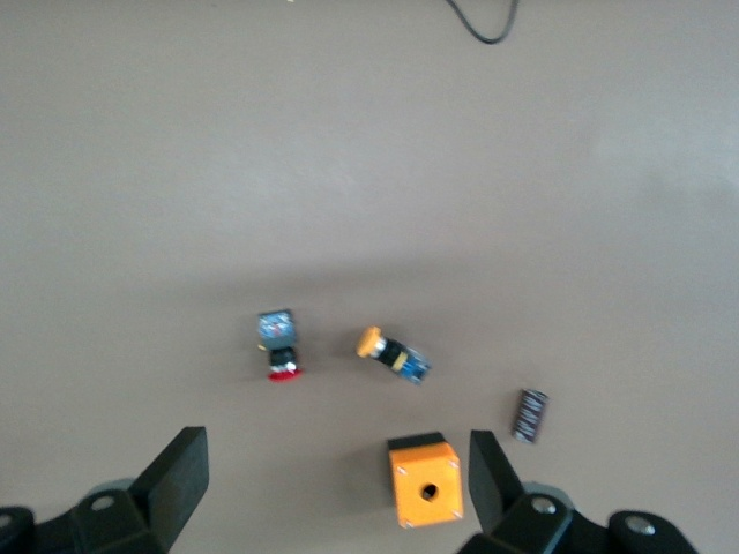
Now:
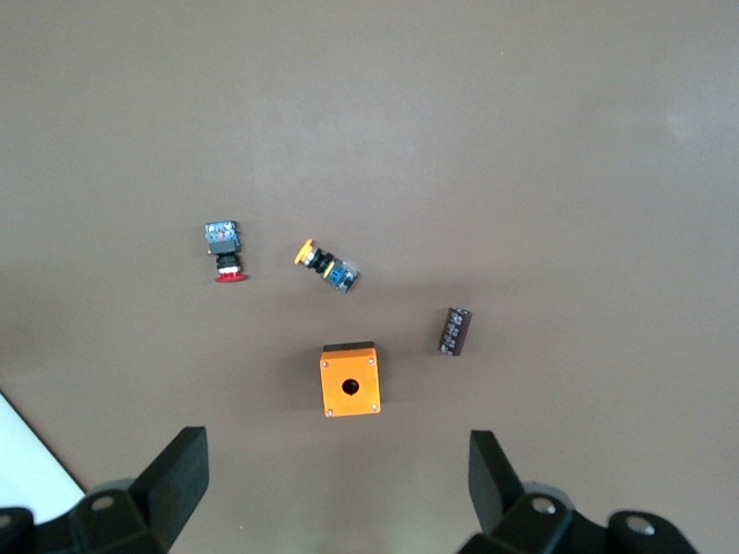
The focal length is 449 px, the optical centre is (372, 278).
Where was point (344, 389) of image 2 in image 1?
[422, 496]
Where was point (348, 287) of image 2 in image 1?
[420, 379]
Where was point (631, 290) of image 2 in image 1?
[704, 360]
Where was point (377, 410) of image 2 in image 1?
[459, 516]
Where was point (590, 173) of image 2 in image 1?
[663, 242]
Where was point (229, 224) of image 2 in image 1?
[284, 315]
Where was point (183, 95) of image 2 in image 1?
[226, 169]
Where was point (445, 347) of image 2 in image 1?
[520, 435]
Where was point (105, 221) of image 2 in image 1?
[133, 314]
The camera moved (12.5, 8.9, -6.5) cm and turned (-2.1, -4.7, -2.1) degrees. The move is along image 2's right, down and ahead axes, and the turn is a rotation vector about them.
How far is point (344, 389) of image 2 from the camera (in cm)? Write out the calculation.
Same point in image 1: (422, 496)
Lens distortion: small
Corrected for the turn = (422, 496) rotated by (2.1, 4.7, 2.1) degrees = (451, 481)
Disparity in x = 451 - 344 = 107 px
Pixels from centre = 451 - 372 = 79 px
Depth = (focal length * move right - pixels from centre * move ahead) / disparity = (449 * 12.5 - 79 * (-6.5)) / 107 = (5612.5 - (-513.5)) / 107 = 6126 / 107 = 57.3 cm
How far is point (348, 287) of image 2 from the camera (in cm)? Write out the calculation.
Same point in image 1: (420, 379)
Lens distortion: small
Corrected for the turn = (420, 379) rotated by (2.1, 4.7, 2.1) degrees = (454, 365)
Disparity in x = 454 - 348 = 106 px
Pixels from centre = 454 - 372 = 82 px
Depth = (focal length * move right - pixels from centre * move ahead) / disparity = (449 * 12.5 - 82 * (-6.5)) / 106 = (5612.5 - (-533)) / 106 = 6145.5 / 106 = 58.0 cm
